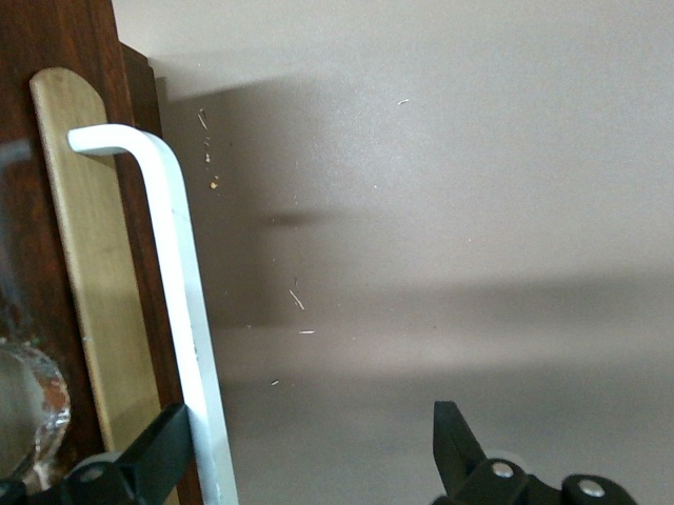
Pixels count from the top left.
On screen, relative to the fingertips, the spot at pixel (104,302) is higher.
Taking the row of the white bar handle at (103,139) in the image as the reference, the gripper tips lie below it.
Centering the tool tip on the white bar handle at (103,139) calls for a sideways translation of 7.0 centimeters to the left.
